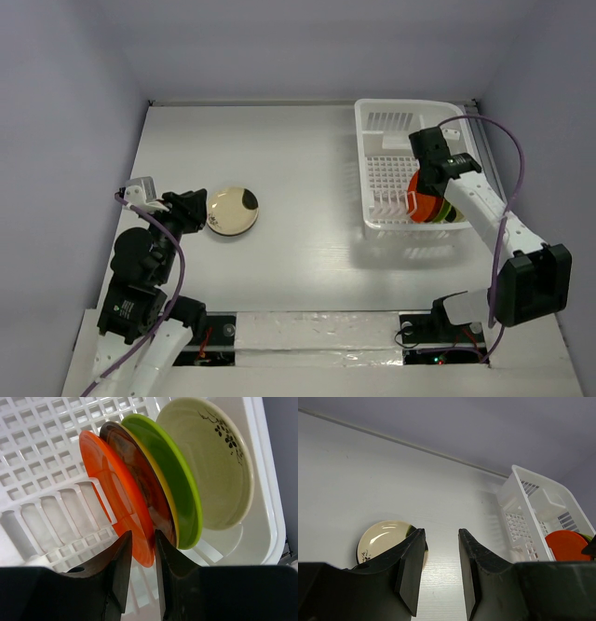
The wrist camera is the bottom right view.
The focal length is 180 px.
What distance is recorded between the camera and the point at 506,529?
0.638 metres

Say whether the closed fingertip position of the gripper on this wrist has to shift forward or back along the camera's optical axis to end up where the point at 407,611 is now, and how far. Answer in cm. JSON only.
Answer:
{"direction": "back", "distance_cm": 6.0}

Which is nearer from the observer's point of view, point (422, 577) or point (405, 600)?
point (405, 600)

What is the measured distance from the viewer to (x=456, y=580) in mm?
453

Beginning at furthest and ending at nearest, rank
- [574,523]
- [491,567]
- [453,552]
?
[574,523]
[453,552]
[491,567]

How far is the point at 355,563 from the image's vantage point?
376mm

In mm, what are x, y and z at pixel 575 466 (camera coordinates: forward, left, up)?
(909, -640, 226)

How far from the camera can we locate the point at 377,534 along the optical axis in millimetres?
427

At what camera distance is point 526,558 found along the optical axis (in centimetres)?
54.1

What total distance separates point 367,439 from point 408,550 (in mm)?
615

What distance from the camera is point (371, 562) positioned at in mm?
79

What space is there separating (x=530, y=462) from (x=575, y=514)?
31.3 cm

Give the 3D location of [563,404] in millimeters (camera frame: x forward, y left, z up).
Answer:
(648, -412, 383)

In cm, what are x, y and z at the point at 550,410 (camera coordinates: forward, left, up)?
(66.0, -37.4, 37.0)

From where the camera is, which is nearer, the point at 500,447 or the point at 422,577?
the point at 422,577

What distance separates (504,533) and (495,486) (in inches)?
9.00

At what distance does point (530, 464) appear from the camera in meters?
0.873

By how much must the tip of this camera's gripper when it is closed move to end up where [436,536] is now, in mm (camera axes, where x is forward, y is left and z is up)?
(351, 28, -52)

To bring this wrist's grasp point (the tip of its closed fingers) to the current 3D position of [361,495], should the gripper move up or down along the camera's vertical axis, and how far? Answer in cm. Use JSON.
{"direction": "up", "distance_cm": 5.8}

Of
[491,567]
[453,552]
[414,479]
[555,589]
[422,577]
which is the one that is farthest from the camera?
[414,479]

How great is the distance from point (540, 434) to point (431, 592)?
0.726m

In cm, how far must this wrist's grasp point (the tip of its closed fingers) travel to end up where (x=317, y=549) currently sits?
33.6

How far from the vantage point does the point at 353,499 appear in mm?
453

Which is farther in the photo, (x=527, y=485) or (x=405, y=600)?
(x=527, y=485)

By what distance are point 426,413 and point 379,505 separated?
371 mm

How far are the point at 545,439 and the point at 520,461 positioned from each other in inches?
5.21

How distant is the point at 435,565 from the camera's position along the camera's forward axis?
17.83 inches
